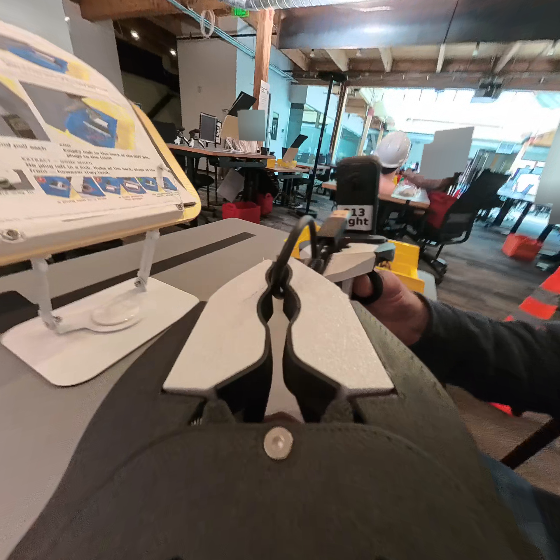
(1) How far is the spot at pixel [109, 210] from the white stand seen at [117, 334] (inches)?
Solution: It comes to 7.2 in.
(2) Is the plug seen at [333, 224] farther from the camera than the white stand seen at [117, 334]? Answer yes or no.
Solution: No
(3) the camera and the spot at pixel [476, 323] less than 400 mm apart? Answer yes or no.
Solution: Yes
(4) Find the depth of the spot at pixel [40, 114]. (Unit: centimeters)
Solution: Maybe 28.0 cm.
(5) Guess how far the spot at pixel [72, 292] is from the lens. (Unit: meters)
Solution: Maybe 0.427 m.
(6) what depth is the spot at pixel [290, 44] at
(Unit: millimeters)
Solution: I'd say 3794 mm.
